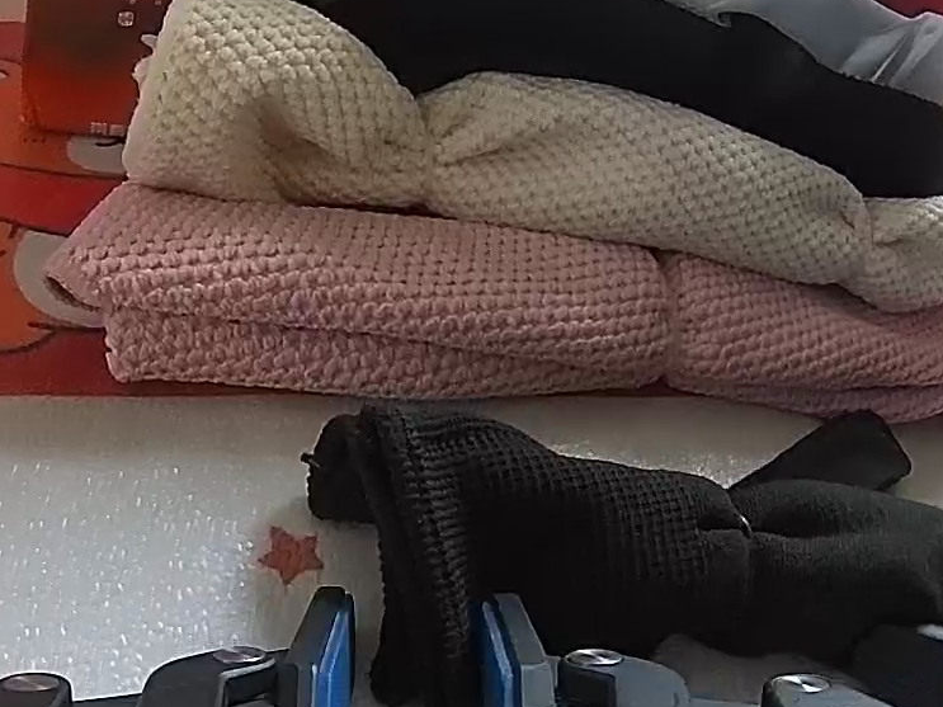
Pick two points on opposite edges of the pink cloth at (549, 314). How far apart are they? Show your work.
Physical size ≈ 3.9 cm
Edges: (541, 392), (559, 236)
Size in pixels = √((559 - 541)² + (392 - 236)²) = 157 px
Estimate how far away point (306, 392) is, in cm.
21.2
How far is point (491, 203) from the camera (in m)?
0.227
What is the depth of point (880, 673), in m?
0.172
